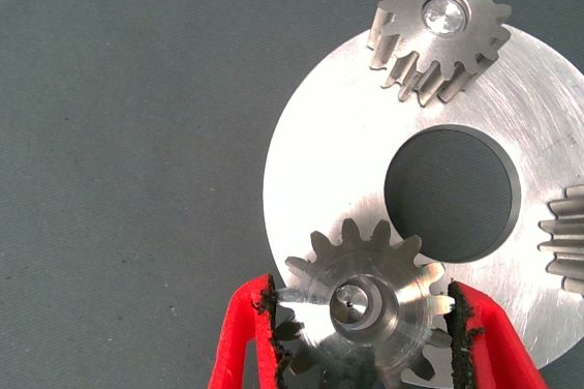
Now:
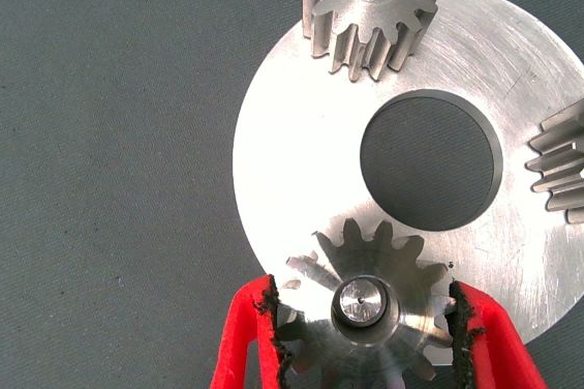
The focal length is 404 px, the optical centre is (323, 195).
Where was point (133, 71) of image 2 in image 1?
[174, 97]
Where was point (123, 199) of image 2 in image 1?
[162, 223]
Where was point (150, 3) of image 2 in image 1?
[191, 27]
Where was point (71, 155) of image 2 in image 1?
[113, 179]
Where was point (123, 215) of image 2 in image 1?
[162, 239]
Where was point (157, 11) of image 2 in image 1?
[198, 36]
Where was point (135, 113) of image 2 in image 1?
[175, 139]
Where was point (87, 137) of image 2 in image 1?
[128, 161]
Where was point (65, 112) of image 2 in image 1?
[107, 135]
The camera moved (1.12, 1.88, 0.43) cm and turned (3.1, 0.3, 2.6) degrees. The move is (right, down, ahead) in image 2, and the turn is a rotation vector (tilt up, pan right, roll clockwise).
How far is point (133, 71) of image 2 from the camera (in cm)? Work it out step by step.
Match in image 1: (174, 97)
Lens distortion: small
Without the rotation = (174, 97) rotated by (-3.1, -0.3, -2.6) degrees = (169, 126)
Disparity in y = 126 - 71 = 55 px
Pixels from centre = 126 - 195 = -69 px
Depth = (focal length * move down - pixels from centre * move ahead) / disparity = (404 * 1.88 - (-69) * 0.43) / 55 = (759.52 - (-29.67)) / 55 = 789.19 / 55 = 14.3 cm
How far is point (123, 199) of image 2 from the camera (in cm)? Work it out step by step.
Match in image 1: (162, 223)
Lens distortion: small
Without the rotation = (162, 223) rotated by (-3.1, -0.3, -2.6) degrees = (161, 253)
Disparity in y = 253 - 199 = 54 px
Pixels from centre = 253 - 195 = 58 px
Depth = (focal length * move down - pixels from centre * move ahead) / disparity = (404 * 1.88 - 58 * 0.43) / 54 = (759.52 - 24.94) / 54 = 734.58 / 54 = 13.6 cm
